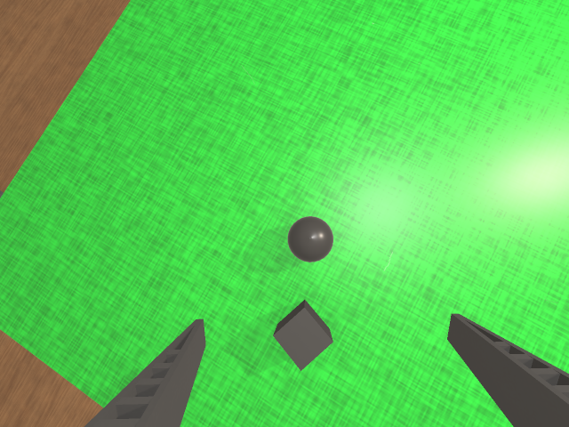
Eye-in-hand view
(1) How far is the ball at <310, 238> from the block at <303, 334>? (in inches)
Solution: Approx. 3.0 in.
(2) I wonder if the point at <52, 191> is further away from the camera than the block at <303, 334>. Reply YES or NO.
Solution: YES.
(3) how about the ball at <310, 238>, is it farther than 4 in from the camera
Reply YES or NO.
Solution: YES.
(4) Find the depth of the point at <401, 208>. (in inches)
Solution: Approx. 9.4 in.
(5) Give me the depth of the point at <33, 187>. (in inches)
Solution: Approx. 10.9 in.
